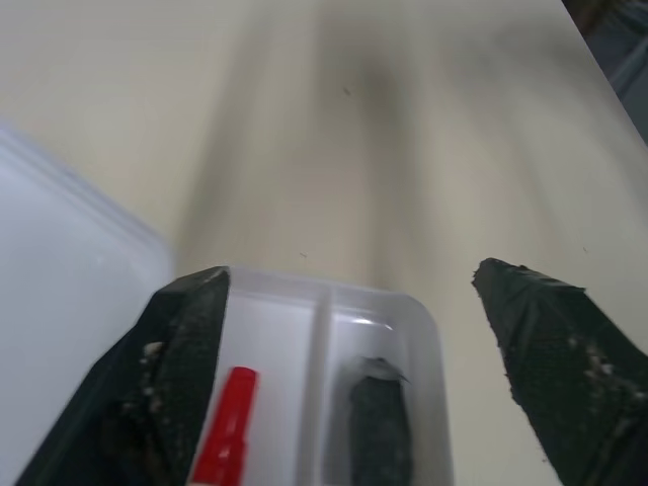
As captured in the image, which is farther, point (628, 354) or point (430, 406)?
point (430, 406)

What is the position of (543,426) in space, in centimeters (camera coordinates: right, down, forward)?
(3.9, 3.3, 7.2)

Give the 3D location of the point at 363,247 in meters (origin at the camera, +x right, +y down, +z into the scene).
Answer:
(0.016, 0.001, 0.172)

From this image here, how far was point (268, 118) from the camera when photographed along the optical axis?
213mm

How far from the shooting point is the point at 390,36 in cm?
28.2

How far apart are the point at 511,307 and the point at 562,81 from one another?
0.267 metres

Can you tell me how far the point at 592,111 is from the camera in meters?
0.262

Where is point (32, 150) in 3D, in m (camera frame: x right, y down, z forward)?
(-0.124, -0.040, 0.167)

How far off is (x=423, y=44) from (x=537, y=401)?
0.273 m

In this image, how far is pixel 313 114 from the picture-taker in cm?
22.0

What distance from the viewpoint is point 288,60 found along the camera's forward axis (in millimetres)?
248

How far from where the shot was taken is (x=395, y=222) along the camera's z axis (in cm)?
18.4

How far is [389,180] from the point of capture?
0.199m

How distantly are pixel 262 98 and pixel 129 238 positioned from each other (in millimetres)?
113

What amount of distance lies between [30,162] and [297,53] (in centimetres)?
16.4

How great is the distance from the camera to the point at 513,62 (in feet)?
0.939

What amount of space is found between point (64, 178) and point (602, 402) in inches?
7.41

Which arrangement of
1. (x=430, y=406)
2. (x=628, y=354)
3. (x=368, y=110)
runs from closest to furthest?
(x=628, y=354)
(x=430, y=406)
(x=368, y=110)

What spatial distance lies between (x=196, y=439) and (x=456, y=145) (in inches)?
7.83

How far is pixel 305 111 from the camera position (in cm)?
22.0

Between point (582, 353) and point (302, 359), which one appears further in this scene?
point (302, 359)

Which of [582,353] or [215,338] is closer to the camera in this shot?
[582,353]

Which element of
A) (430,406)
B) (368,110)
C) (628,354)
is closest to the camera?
(628,354)
